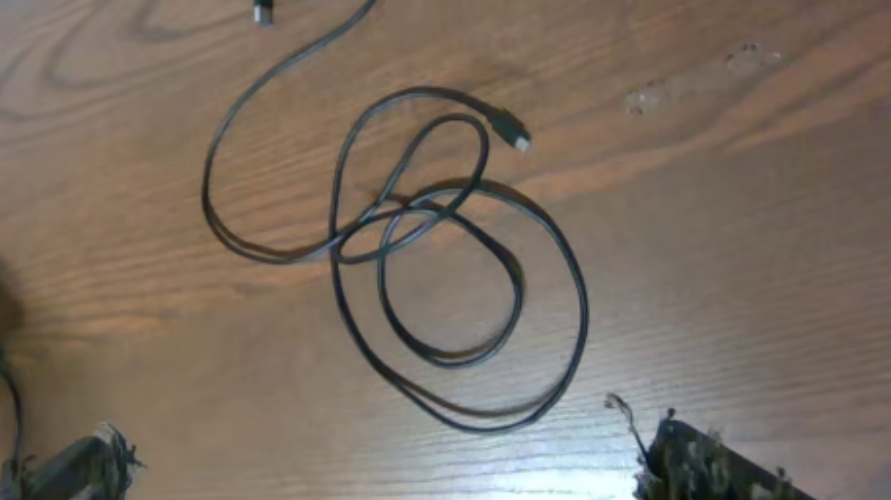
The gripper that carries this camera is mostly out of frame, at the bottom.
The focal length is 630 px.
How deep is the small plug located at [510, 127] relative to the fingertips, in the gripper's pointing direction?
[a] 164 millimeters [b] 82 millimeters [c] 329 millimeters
c
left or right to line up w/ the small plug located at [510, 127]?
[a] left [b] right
b
